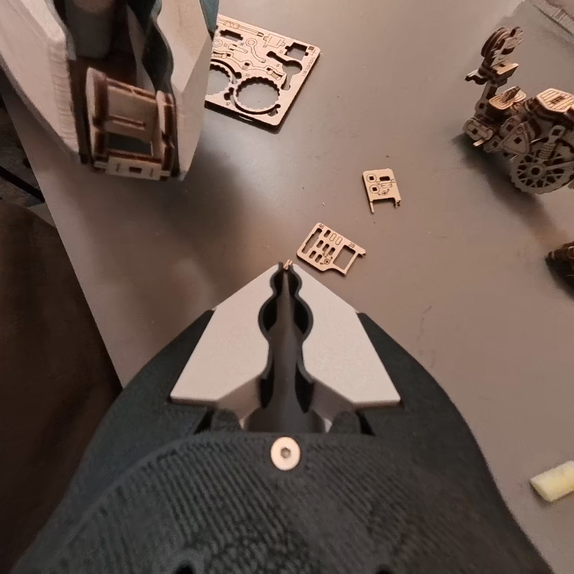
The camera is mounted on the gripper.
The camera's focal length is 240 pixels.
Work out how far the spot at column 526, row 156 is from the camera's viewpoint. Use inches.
about 6.4 inches
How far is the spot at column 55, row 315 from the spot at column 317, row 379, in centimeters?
about 16.7 centimeters
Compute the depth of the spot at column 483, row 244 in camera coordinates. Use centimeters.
about 16.4 centimeters
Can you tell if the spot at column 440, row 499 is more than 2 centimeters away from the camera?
yes
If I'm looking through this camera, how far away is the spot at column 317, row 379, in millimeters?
about 69 millimeters
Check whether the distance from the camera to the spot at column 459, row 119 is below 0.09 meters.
no
